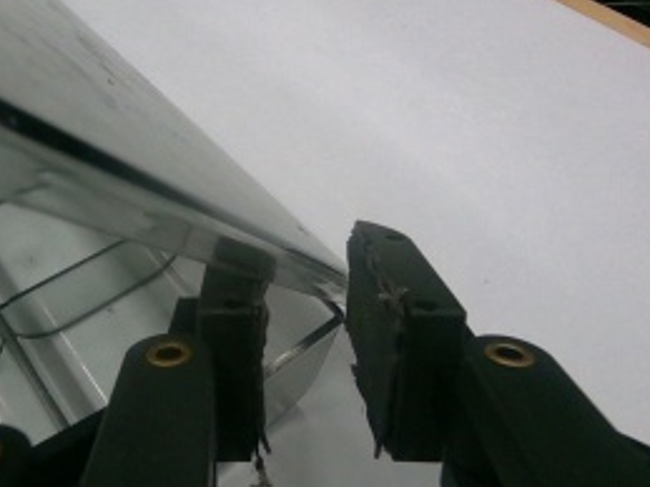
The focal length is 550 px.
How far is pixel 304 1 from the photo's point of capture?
0.998 ft

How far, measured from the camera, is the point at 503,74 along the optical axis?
289 mm

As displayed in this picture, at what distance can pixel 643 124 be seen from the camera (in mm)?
280

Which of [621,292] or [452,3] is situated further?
[452,3]

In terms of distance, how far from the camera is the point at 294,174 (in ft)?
0.71

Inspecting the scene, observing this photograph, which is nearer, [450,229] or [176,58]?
[450,229]

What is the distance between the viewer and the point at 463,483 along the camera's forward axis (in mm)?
74

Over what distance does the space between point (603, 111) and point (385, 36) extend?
0.11m

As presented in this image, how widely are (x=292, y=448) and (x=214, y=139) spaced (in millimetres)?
127

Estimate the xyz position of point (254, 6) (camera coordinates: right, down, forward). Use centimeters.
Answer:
(-3.9, -12.8, 29.2)

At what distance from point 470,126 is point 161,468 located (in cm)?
23.2

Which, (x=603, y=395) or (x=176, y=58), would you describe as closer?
(x=603, y=395)

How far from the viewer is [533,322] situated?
193 mm

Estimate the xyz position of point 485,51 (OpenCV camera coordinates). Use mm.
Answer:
(83, -101, 301)

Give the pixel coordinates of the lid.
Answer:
(99, 184)

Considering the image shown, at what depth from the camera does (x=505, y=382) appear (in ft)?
0.23

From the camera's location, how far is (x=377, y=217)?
21.0 centimetres

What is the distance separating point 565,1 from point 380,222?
241 mm
